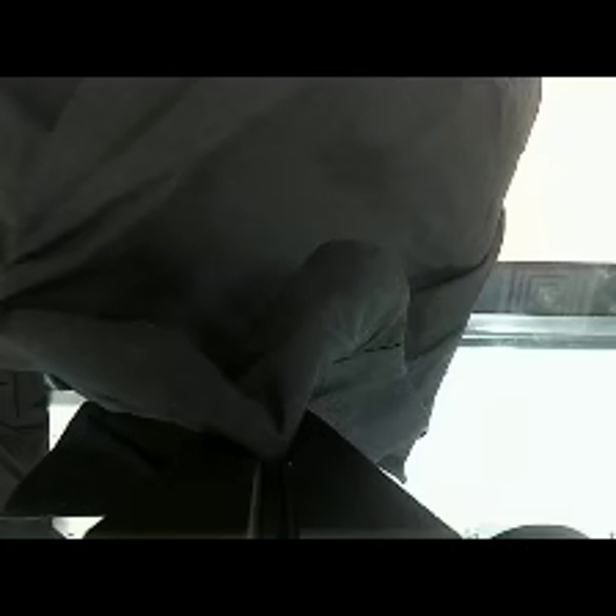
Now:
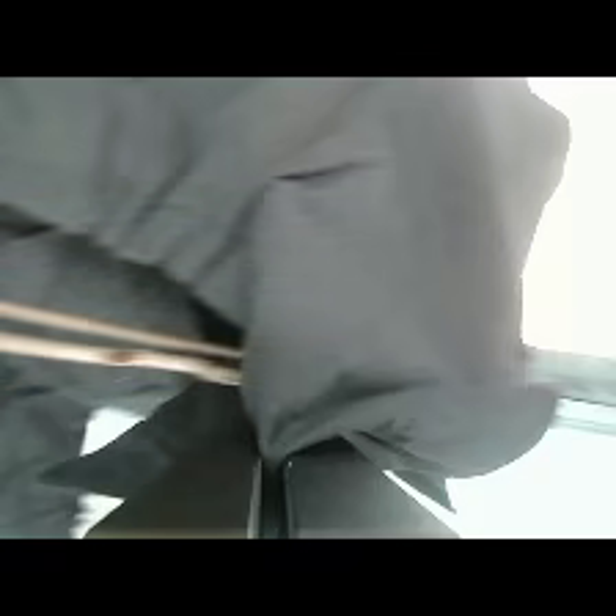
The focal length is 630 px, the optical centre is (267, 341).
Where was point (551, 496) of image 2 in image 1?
[566, 420]
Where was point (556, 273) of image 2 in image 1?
[563, 172]
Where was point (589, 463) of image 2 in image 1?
[608, 381]
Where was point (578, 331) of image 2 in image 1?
[592, 237]
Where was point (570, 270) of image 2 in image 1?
[580, 167]
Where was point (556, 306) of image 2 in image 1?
[565, 211]
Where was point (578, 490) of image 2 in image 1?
[596, 411]
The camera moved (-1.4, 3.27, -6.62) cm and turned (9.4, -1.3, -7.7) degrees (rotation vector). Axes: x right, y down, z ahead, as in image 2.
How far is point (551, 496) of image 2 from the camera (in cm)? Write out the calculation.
Match in image 1: (566, 420)
Lens distortion: small
Without the rotation = (566, 420) rotated by (-9.4, 1.3, 7.7) degrees = (575, 573)
Parallax in y = 573 - 496 = 77 px
Pixels from centre = 573 - 341 = 232 px
Depth = (focal length · move down - pixels from centre · move ahead) / parallax = (630 · 3.27 - 232 · (-6.62)) / 77 = (2060.1 - (-1535.84)) / 77 = 3595.94 / 77 = 46.7 cm
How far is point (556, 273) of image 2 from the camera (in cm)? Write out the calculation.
Match in image 1: (563, 172)
Lens distortion: small
Without the rotation = (563, 172) rotated by (-9.4, 1.3, 7.7) degrees = (586, 319)
Parallax in y = 319 - 273 = 46 px
Pixels from centre = 319 - 341 = -22 px
Depth = (focal length · move down - pixels from centre · move ahead) / parallax = (630 · 3.27 - (-22) · (-6.62)) / 46 = (2060.1 - 145.64) / 46 = 1914.46 / 46 = 41.6 cm
